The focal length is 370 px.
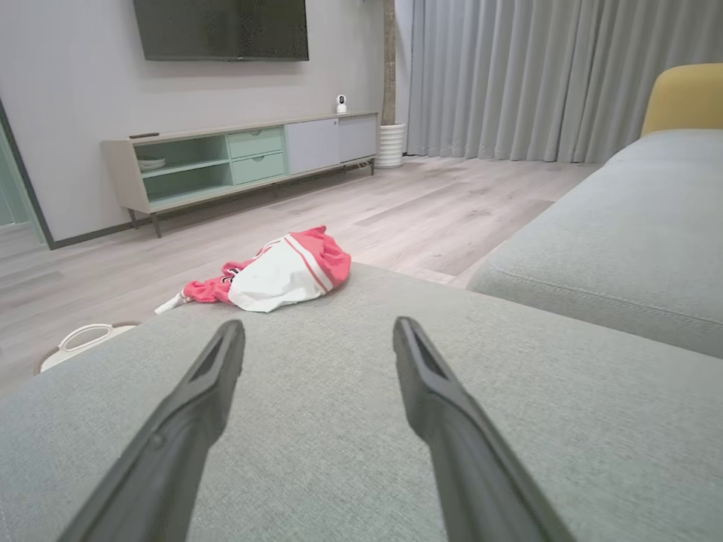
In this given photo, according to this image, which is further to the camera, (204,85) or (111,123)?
(204,85)

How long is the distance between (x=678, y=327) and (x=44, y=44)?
8.244ft

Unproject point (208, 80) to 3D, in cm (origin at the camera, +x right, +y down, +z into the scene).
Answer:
(-97.1, -121.9, 234.3)

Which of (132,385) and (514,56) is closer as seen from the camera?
(132,385)

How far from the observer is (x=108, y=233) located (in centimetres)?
205.6

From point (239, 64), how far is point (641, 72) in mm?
2936

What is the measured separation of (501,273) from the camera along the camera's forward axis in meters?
0.614

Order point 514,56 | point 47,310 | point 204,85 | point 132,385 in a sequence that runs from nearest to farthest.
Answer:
point 132,385, point 47,310, point 204,85, point 514,56

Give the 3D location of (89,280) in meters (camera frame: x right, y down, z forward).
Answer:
(-1.177, 0.035, 1.468)

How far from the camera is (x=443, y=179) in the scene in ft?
9.951

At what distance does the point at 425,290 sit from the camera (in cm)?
47.3

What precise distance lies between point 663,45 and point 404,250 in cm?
278.5

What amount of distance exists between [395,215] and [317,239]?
5.535ft

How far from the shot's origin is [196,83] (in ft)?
7.490

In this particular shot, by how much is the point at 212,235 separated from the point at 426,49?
3100 mm

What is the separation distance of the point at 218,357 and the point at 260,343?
28.3cm

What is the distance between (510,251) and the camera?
65.8 cm

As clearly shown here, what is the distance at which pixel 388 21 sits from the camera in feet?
10.917

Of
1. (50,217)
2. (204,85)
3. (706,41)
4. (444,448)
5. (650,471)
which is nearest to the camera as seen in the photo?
(444,448)

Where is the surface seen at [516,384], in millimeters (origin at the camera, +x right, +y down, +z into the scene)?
(116, 86, 291)

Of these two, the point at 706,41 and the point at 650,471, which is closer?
the point at 650,471

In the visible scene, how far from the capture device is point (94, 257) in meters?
1.729

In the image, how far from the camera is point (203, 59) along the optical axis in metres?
2.207
